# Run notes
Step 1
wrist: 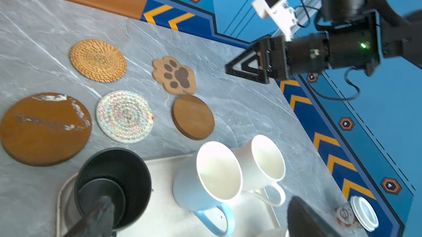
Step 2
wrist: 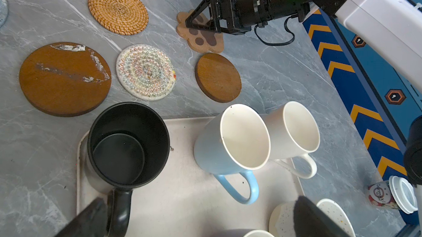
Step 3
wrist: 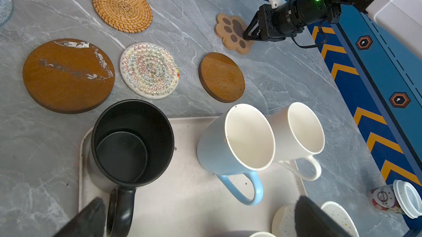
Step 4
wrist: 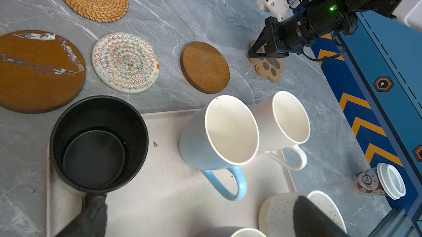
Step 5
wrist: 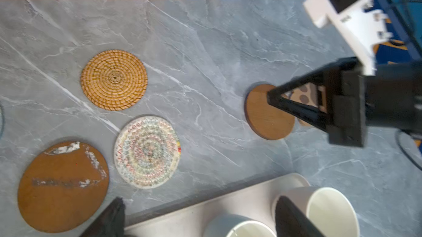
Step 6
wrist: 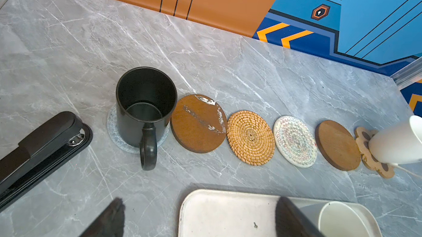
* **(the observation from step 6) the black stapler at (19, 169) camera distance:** 23.6cm.
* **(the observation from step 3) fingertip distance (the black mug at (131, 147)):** 21.6cm.
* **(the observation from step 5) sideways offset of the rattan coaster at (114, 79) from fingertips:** Left by 14.7cm.
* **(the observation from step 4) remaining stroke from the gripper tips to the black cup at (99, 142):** 14.8cm.
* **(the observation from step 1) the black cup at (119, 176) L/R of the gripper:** Left.
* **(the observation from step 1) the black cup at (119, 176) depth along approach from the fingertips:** 15.1cm.
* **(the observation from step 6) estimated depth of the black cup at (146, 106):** 36.0cm.
